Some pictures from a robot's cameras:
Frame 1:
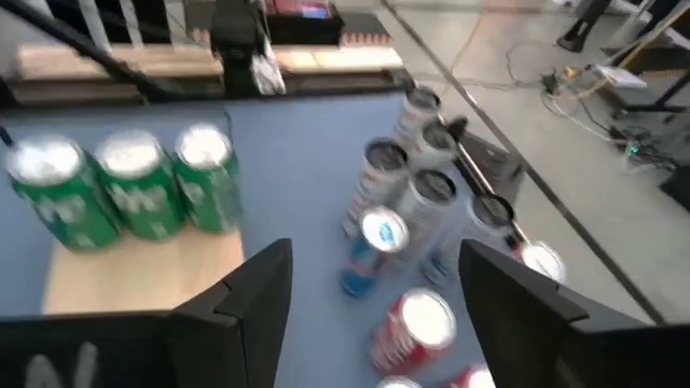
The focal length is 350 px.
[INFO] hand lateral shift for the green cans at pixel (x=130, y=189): 22 centimetres left.
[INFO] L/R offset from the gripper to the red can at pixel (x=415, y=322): 5 centimetres right.
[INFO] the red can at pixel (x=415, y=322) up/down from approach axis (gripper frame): 18 centimetres down.
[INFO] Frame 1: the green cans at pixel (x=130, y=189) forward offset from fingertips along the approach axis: 21 centimetres.
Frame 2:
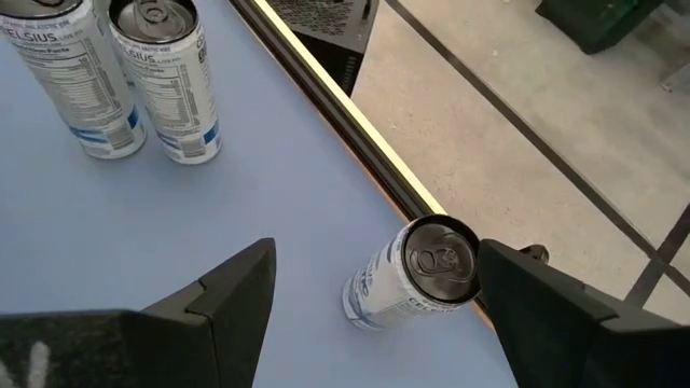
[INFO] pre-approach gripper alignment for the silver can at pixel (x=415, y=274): 3 centimetres right, 6 centimetres down.
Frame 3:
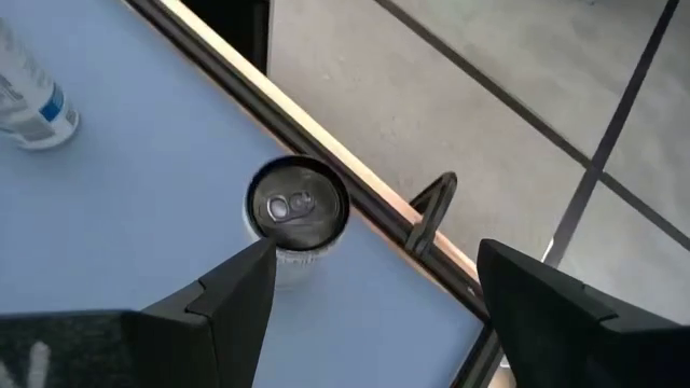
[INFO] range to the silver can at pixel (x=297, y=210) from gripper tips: 8 centimetres.
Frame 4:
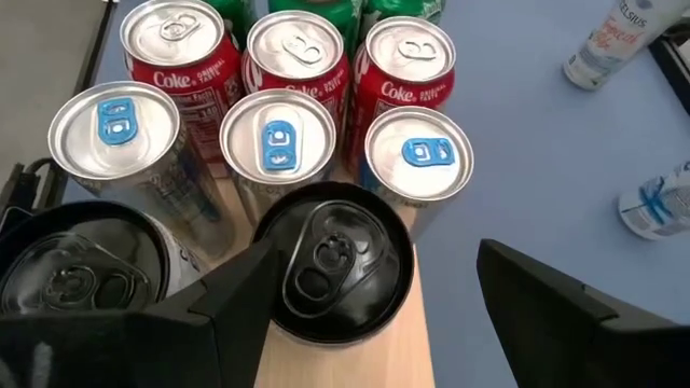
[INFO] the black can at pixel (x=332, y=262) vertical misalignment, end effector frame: 1 centimetre down.
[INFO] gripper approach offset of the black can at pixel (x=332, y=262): 1 centimetre.
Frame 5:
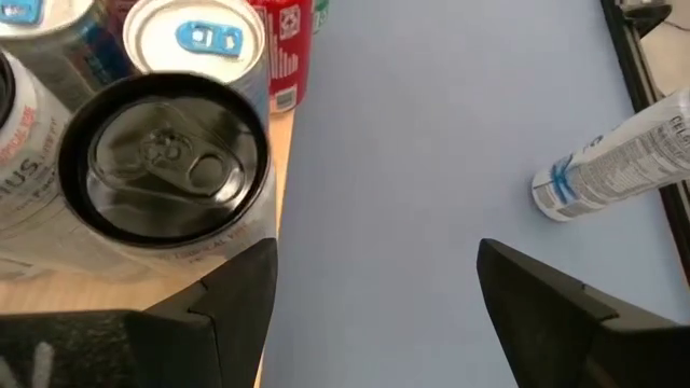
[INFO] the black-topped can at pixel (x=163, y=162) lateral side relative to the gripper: Left.
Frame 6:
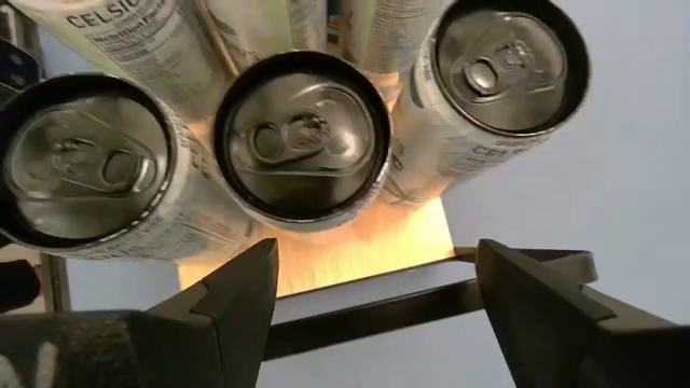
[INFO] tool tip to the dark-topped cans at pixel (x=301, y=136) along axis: 1 centimetre.
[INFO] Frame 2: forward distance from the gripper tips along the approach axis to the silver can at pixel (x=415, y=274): 7 centimetres.
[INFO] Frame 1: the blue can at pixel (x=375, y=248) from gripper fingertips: 26 centimetres.
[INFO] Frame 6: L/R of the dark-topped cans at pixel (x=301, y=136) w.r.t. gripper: Left.
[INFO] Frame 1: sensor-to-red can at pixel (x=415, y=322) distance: 33 centimetres.
